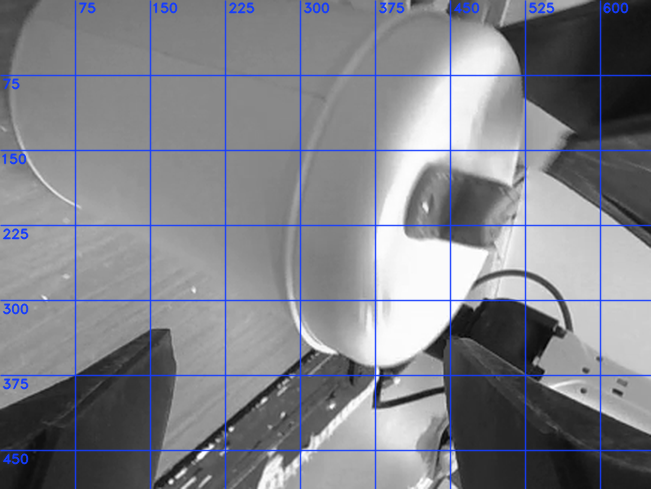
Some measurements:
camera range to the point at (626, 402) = 48 cm.
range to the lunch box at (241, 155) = 15 cm.
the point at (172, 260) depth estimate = 32 cm.
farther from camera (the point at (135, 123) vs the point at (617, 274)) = The point at (617, 274).
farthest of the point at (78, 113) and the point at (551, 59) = The point at (551, 59).
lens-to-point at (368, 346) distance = 16 cm.
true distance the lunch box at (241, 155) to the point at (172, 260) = 18 cm.
